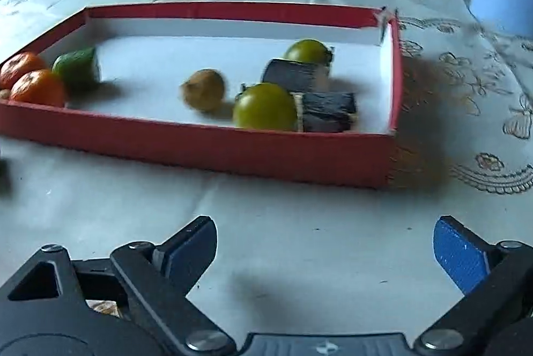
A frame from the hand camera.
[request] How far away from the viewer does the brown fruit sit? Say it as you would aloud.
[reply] Twenty-five centimetres.
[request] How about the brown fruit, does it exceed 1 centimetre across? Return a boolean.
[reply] True
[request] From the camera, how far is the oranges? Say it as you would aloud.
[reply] Twenty-two centimetres.
